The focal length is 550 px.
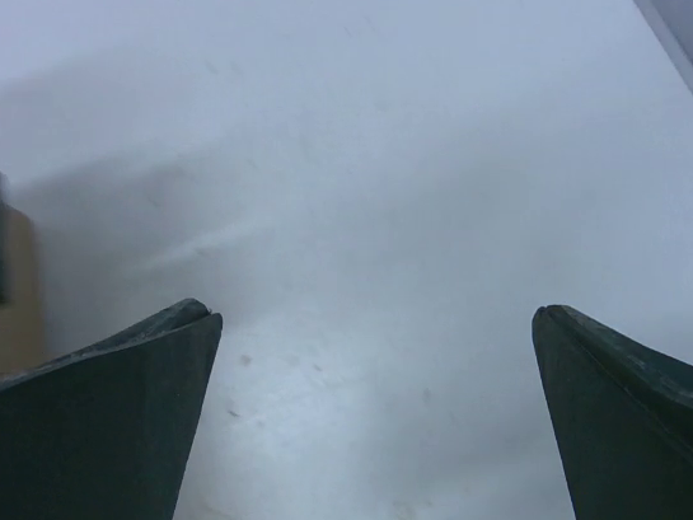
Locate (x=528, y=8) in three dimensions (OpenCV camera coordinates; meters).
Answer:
(0.121, -0.167, 0.355)

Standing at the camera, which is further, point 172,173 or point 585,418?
point 172,173

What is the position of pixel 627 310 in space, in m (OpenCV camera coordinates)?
(0.157, 0.028, 0.297)

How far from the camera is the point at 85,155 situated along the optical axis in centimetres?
37.7

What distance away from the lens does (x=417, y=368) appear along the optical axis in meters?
0.308

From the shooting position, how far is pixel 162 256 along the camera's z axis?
0.349 meters

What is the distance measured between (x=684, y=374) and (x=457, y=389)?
0.219 m

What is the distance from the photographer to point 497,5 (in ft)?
1.176

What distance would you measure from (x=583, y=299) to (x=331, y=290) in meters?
0.144

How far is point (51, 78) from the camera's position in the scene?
39.7 centimetres

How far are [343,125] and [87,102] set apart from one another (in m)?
0.181

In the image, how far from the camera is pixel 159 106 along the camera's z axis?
0.378 metres

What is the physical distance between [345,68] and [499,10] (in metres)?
0.110

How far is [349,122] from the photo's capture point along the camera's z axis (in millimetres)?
353

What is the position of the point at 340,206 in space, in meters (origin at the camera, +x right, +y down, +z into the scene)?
(-0.003, -0.033, 0.339)

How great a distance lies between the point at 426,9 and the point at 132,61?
0.677ft

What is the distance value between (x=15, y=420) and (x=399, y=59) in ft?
1.089

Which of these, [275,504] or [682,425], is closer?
[682,425]

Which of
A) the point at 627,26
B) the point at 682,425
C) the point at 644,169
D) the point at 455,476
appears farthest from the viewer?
the point at 627,26

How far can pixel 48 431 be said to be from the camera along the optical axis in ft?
0.261

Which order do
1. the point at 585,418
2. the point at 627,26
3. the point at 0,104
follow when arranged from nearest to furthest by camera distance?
the point at 585,418 → the point at 627,26 → the point at 0,104

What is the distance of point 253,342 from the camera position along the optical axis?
326mm

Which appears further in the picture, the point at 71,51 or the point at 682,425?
the point at 71,51
